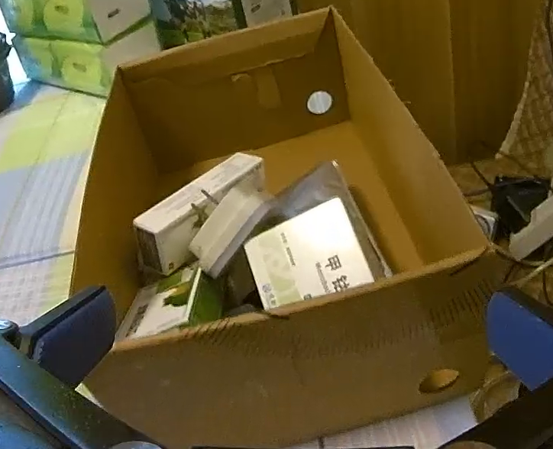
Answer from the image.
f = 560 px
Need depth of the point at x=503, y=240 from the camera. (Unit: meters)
Approximately 0.821 meters.

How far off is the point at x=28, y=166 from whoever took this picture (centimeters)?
Approximately 66.7 centimeters.

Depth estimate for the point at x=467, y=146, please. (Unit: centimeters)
Approximately 109.3 centimeters.

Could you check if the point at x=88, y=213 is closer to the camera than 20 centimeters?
Nope.

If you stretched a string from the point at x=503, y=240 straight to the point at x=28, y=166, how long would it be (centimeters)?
Approximately 67.4 centimeters.

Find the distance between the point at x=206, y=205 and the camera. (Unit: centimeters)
Approximately 42.3 centimeters.

